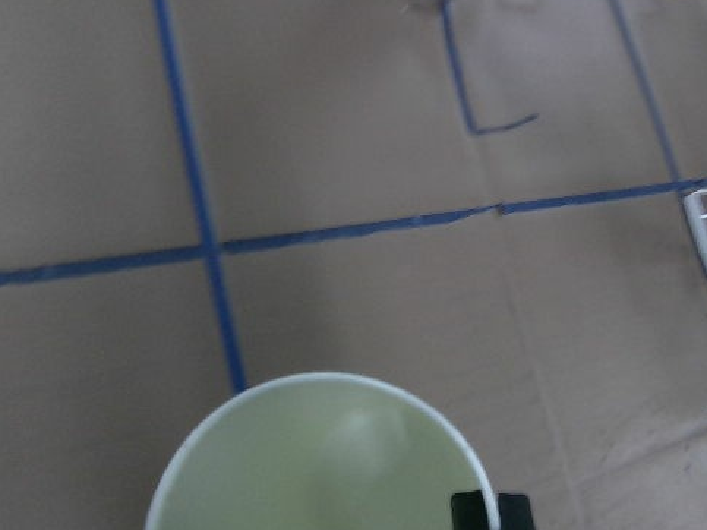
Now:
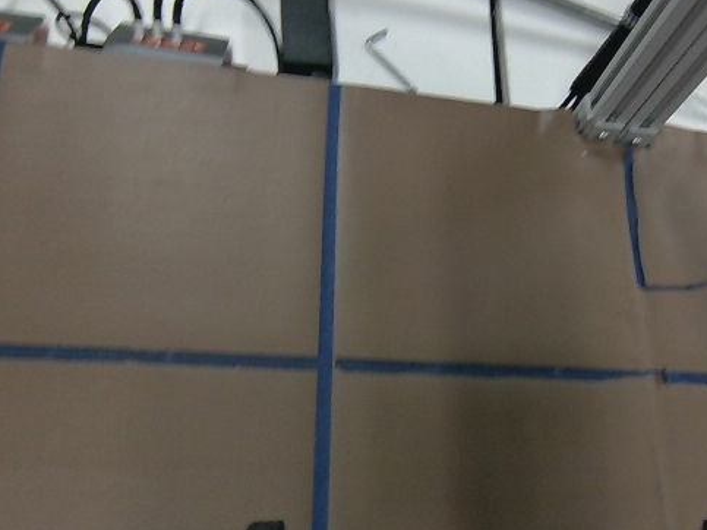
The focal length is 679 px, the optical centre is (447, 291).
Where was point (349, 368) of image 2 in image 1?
[234, 250]
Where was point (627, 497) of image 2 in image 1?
[490, 312]
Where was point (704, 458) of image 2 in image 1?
[542, 270]
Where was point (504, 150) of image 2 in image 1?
[328, 12]
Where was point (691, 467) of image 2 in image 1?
[533, 279]
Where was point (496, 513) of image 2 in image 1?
[392, 348]
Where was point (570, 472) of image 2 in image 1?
[443, 302]
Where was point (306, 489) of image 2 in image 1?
[224, 366]
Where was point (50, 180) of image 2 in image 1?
out of view
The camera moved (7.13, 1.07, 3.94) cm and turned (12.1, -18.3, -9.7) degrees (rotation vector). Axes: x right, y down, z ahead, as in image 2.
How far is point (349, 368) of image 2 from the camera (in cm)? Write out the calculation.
In image 1: (234, 250)
Lens distortion: small
With the camera's turn undone = (234, 250) rotated by (-12.1, 18.3, 9.7) degrees = (454, 377)
Parallax in x = 454 − 349 = 105 px
Pixels from centre = 454 − 447 = 7 px
Depth = (focal length × move right − pixels from centre × move ahead) ÷ parallax = (679 × 7.13 − 7 × 3.94) ÷ 105 = (4841.27 − 27.58) ÷ 105 = 4813.69 ÷ 105 = 45.8 cm
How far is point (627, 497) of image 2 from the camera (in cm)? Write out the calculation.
In image 1: (490, 312)
Lens distortion: small
With the camera's turn undone = (490, 312) rotated by (-12.1, 18.3, 9.7) degrees = (707, 494)
Parallax in x = 707 − 627 = 80 px
Pixels from centre = 707 − 447 = 260 px
Depth = (focal length × move right − pixels from centre × move ahead) ÷ parallax = (679 × 7.13 − 260 × 3.94) ÷ 80 = (4841.27 − 1024.4) ÷ 80 = 3816.87 ÷ 80 = 47.7 cm
